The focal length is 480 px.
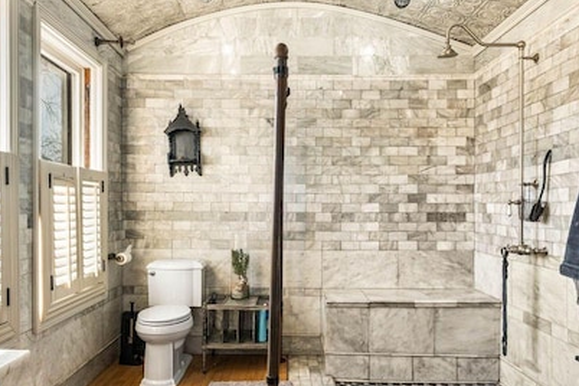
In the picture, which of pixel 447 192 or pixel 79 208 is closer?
pixel 79 208

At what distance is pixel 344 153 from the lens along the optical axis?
4047 mm

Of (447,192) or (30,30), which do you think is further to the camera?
(447,192)

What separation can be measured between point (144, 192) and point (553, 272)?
10.0 feet

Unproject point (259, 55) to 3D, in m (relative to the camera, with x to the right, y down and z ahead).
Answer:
(-0.25, -1.15, 4.08)

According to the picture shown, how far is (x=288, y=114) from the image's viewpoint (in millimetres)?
4065

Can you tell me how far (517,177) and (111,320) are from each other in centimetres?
321

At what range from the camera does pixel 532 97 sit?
319cm

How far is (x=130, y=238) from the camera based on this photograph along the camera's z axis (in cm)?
403

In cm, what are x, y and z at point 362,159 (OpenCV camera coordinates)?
(60, -28, 404)

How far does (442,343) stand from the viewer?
351cm

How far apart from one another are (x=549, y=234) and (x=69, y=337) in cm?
307

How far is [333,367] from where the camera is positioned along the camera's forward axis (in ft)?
11.6

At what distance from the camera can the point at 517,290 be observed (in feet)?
10.7

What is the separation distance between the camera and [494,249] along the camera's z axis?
3.63 meters

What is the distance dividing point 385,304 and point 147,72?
2.70m

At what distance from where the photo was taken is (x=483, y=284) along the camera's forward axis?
3817 millimetres

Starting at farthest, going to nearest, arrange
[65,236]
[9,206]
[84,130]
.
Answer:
[84,130]
[65,236]
[9,206]

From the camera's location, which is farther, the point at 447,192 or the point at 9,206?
the point at 447,192

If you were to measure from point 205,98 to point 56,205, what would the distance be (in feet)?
5.25

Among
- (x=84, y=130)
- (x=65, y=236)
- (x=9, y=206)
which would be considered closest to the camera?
(x=9, y=206)

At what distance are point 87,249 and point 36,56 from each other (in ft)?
4.30

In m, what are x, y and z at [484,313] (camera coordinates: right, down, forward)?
(1.41, 0.87, 3.50)
